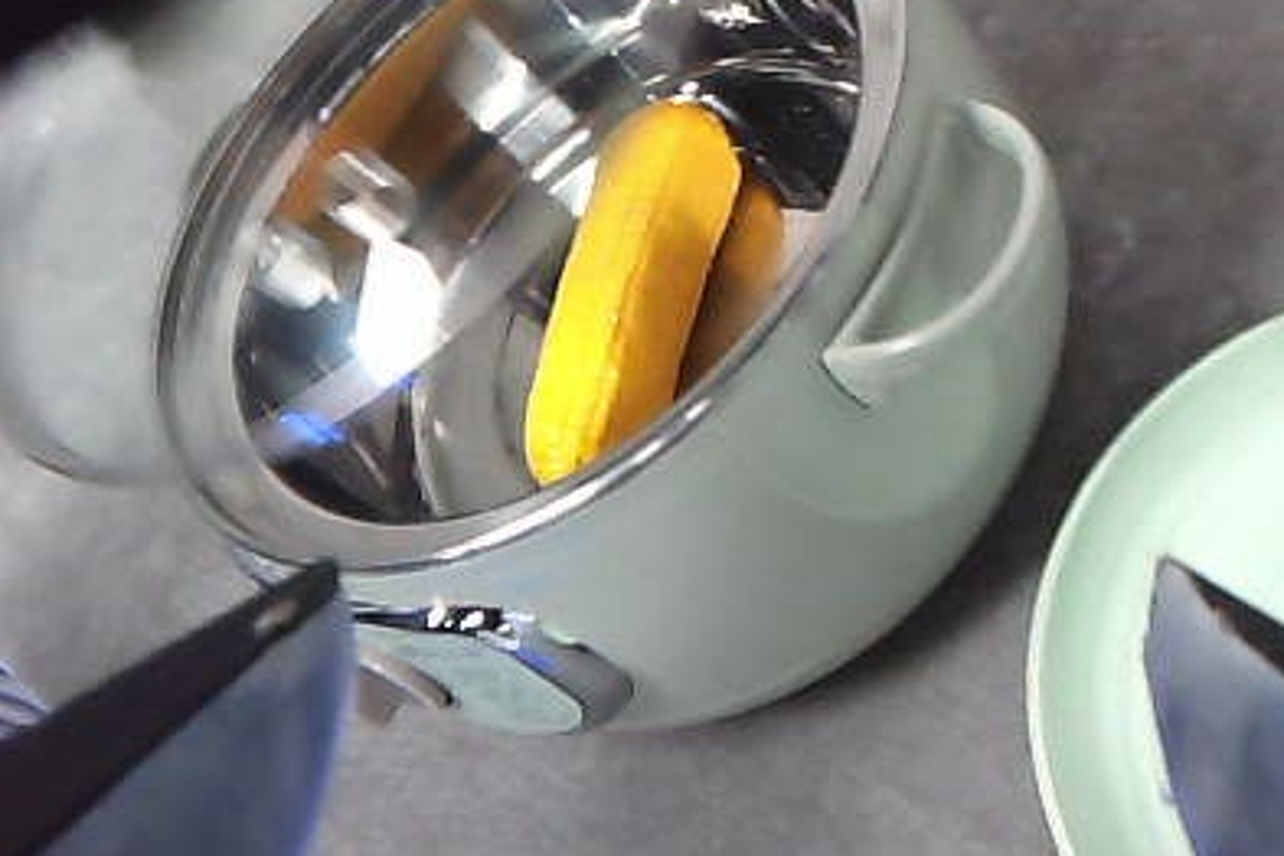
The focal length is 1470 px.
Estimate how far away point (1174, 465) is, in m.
0.391
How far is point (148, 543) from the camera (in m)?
0.612
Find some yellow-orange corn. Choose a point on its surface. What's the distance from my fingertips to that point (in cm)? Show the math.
Where the fingertips would meet: pixel (750, 597), depth ≈ 13.4 cm
Yellow-orange corn: pixel (622, 282), depth ≈ 41.4 cm
Forward = object depth − fingertip depth = 41.4 − 13.4 = 28.0 cm
Right of the fingertips ≈ -3.6 cm
Down from the fingertips ≈ -3.4 cm
Total distance = √(forward² + right² + down²) = √(28.0² + (-3.6)² + (-3.4)²) = 28.4 cm
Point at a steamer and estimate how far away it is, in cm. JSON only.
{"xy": [939, 416], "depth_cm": 35.7}
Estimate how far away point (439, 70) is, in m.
0.481
